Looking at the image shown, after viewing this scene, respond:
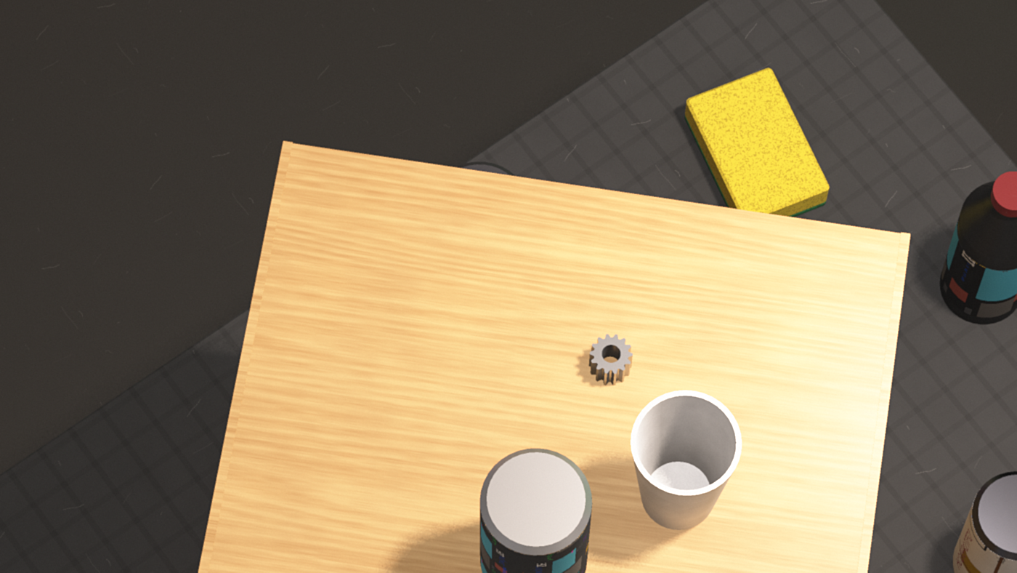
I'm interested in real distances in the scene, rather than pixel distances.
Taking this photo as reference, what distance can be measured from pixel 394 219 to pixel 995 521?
0.521m

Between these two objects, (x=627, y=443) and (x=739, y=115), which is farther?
(x=739, y=115)

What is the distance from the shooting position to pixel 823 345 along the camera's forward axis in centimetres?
231.3

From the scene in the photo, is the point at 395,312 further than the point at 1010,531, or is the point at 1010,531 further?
the point at 1010,531

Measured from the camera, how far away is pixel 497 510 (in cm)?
214.4

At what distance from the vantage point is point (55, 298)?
3551mm

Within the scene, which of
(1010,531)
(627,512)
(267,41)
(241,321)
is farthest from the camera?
(267,41)

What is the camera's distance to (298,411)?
90.34 inches

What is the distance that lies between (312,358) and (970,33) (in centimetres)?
150.4

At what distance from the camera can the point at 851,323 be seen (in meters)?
2.318

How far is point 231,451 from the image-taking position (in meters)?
2.284

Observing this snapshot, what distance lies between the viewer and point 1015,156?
361.1 centimetres

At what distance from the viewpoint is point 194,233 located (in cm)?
357.7

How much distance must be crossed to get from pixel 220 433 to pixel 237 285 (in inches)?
33.02

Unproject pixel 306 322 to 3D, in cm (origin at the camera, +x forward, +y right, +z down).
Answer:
(231.6, -12.8, 2.3)

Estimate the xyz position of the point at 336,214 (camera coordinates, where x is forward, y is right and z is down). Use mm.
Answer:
(2344, -110, -46)

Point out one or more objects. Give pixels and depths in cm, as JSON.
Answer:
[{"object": "gear", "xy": [614, 351], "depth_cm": 229.9}, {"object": "sponge", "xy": [756, 147], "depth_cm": 277.8}]

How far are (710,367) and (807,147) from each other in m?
0.507
